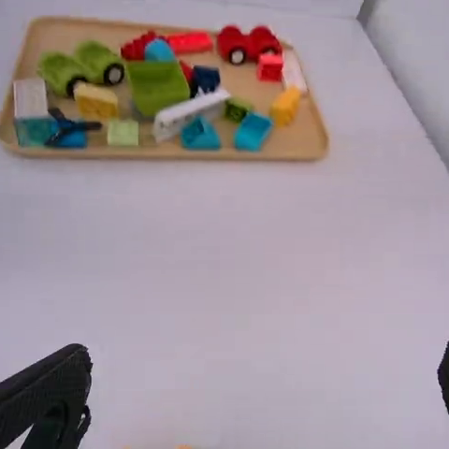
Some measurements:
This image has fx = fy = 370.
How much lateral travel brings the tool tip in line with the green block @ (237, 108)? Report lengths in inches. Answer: 1.5 inches left
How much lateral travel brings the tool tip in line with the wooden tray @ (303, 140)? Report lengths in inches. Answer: 1.8 inches right
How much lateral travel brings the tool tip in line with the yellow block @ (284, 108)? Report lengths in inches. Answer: 0.8 inches right
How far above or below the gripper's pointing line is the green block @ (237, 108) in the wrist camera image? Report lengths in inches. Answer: 0.3 inches up
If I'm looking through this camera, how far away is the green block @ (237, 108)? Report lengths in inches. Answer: 18.0 inches
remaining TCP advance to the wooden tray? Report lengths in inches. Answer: 16.3 inches
